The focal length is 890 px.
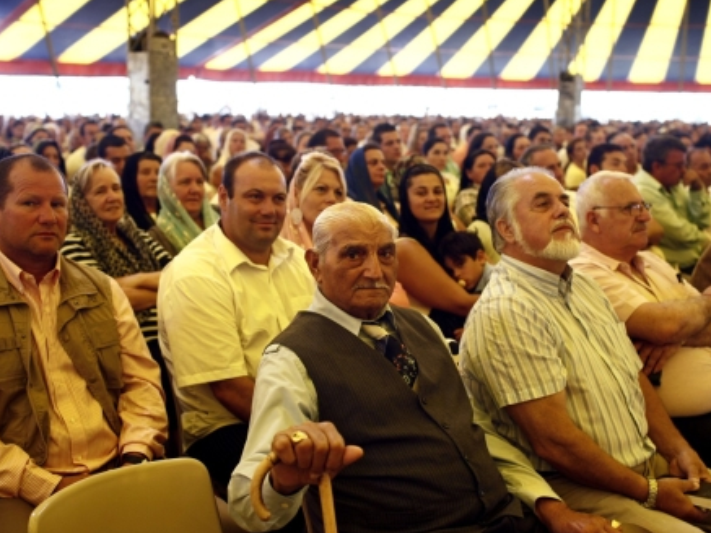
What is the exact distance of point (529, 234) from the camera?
2303 millimetres

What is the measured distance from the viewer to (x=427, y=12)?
2074cm

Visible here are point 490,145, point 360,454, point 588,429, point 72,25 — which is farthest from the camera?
point 72,25

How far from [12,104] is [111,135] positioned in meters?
12.6

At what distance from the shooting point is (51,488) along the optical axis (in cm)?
202

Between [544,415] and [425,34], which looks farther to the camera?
[425,34]

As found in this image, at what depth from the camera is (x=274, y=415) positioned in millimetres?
1752

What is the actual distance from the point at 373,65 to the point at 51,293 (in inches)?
784

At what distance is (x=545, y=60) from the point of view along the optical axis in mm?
23206

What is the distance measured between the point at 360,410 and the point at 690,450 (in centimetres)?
108

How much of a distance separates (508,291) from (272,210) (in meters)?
0.77

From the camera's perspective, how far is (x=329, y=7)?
19.0 m

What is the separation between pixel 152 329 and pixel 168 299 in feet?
2.43

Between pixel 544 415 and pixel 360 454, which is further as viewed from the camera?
pixel 544 415

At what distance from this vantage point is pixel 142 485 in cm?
167

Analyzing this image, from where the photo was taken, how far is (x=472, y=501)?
1862 mm

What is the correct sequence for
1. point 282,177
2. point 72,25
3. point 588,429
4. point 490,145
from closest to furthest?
point 588,429 < point 282,177 < point 490,145 < point 72,25

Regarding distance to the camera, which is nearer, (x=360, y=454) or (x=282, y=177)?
(x=360, y=454)

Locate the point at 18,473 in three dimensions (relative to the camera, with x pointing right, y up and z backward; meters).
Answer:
(-0.76, -0.47, -2.00)

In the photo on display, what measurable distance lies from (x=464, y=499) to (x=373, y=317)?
1.43 ft

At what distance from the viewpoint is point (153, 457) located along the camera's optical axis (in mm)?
2236

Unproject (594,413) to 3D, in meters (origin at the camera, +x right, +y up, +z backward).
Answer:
(0.59, -0.36, -2.18)

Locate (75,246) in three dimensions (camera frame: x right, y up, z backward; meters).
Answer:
(-1.00, 0.07, -3.19)
